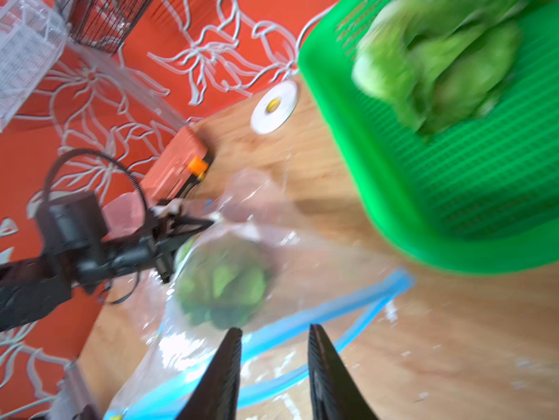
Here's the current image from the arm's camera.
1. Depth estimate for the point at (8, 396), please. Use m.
~0.544 meters
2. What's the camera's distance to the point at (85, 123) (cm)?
~65.6 centimeters
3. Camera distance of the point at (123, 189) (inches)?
~28.6 inches
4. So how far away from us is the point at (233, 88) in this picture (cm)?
~65.5 centimeters
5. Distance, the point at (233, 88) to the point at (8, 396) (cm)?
~88.5 centimeters
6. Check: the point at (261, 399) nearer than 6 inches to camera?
no
